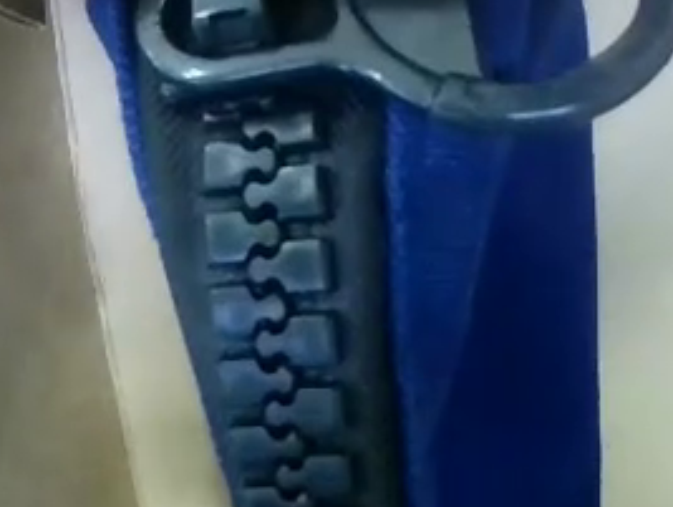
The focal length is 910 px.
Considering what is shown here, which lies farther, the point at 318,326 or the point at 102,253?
the point at 102,253

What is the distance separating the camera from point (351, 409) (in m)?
0.103

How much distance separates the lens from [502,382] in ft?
0.421

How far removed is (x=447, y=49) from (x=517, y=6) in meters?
0.017

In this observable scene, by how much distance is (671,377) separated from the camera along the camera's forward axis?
0.194 metres

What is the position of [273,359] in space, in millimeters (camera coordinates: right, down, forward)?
(-7, 12, 103)

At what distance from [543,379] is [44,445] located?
10.3cm

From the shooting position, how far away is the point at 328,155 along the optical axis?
3.84 inches

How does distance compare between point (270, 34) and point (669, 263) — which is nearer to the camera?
point (270, 34)

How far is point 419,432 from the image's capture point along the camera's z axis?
0.351ft

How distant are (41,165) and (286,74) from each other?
4.04 inches

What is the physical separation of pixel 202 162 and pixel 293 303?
0.062 ft

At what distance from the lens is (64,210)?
19.1 cm

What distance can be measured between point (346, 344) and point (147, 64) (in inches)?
1.58

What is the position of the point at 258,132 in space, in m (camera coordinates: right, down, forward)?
(-0.009, -0.013, 0.099)

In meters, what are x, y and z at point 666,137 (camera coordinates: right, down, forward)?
(0.067, -0.025, 0.178)

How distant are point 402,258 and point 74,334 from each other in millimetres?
115

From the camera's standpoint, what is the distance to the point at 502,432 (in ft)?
0.429

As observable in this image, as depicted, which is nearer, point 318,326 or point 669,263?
point 318,326

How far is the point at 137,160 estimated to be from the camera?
0.364 ft

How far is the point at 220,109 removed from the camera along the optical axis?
100mm
